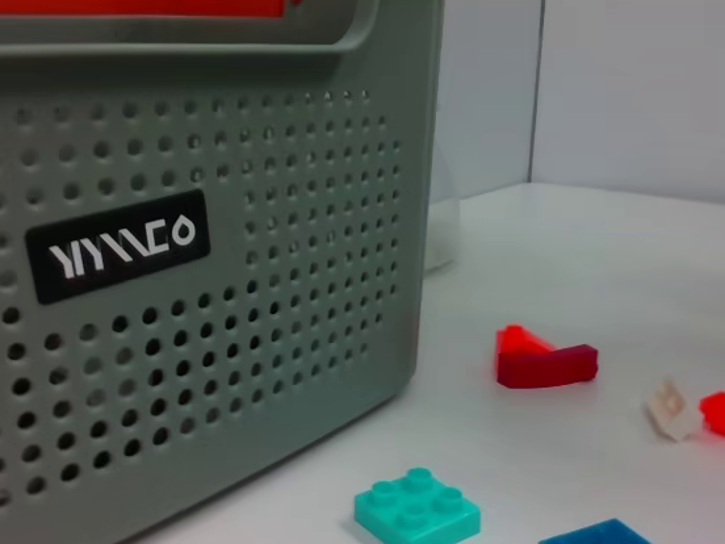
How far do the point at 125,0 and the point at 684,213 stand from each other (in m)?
0.541

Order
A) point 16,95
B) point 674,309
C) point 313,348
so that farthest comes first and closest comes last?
1. point 674,309
2. point 313,348
3. point 16,95

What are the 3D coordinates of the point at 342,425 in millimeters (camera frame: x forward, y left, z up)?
(345, 9, -66)

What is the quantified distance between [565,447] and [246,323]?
148 millimetres

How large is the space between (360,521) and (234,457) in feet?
0.163

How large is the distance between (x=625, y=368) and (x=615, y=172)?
0.507 metres

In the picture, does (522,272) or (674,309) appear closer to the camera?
(674,309)

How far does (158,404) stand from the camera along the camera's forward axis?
256 mm

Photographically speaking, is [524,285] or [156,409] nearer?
[156,409]

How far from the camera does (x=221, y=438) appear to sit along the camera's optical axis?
10.86 inches

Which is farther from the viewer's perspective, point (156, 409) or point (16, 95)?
point (156, 409)

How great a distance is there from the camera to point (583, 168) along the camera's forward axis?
35.22 inches

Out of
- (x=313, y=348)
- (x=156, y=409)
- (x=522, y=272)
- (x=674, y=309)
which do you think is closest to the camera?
(x=156, y=409)

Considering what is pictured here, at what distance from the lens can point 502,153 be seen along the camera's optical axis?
2.868 ft

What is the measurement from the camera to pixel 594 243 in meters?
0.659

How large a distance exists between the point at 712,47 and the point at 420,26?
58.1 centimetres

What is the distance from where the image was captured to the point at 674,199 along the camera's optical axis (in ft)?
2.723

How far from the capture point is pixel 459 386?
38.9 cm

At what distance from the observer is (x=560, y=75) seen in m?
0.885

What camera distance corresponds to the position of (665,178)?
0.846 m

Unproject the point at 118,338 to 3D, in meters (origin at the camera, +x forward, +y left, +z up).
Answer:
(0.238, 0.073, -0.020)

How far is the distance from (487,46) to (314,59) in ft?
1.896

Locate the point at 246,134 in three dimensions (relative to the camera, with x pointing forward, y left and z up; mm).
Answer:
(261, 38, 45)
